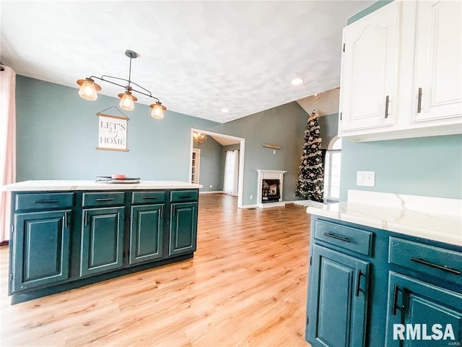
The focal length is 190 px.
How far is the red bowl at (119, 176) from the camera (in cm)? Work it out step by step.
Edges: (111, 176), (126, 176)
Physical size: about 16.6 cm
Apparent size = 126 - 111 = 15 px
Depth = focal length * physical size / apparent size = 190 * 16.6 / 15 = 210.3 cm
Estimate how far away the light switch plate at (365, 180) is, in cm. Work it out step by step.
Edges: (356, 179), (375, 179)
Physical size: about 15.2 cm
Apparent size = 375 - 356 = 19 px
Depth = focal length * physical size / apparent size = 190 * 15.2 / 19 = 152.0 cm
